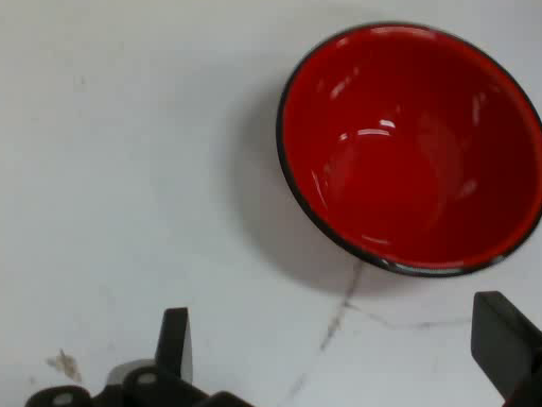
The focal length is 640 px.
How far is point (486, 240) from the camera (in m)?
0.36
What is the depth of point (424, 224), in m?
0.39
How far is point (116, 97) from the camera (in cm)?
41.7
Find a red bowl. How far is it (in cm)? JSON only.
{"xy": [416, 149], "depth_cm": 41.1}
